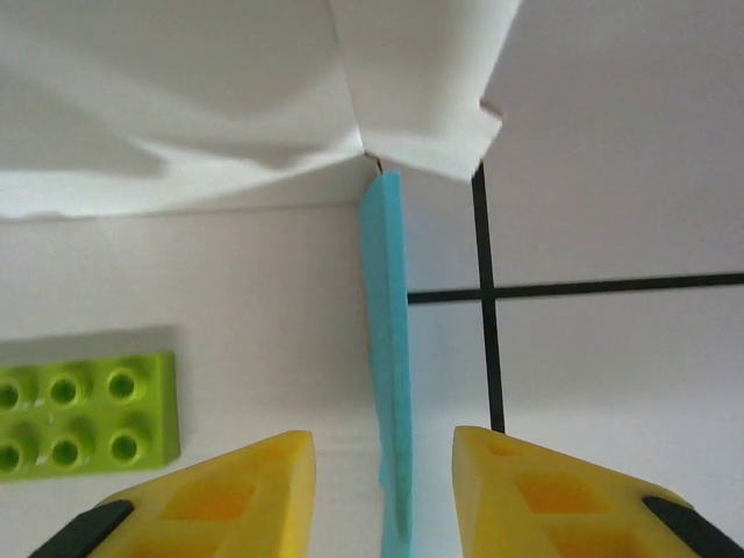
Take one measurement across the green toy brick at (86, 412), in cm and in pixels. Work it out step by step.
Physical size ≈ 3.1 cm
Endpoints: (82, 361), (91, 472)
Apparent size = sqrt((91 - 82)^2 + (472 - 361)^2) = 111 px
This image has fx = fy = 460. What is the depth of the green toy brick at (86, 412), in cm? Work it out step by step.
Depth = focal length * physical size / apparent size = 460 * 3.1 / 111 = 12.8 cm
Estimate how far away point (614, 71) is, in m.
0.140
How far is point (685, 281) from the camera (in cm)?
13.3
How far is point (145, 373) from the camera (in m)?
0.128
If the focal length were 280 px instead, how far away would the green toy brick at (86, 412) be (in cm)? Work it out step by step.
Depth = focal length * physical size / apparent size = 280 * 3.1 / 111 = 7.8 cm
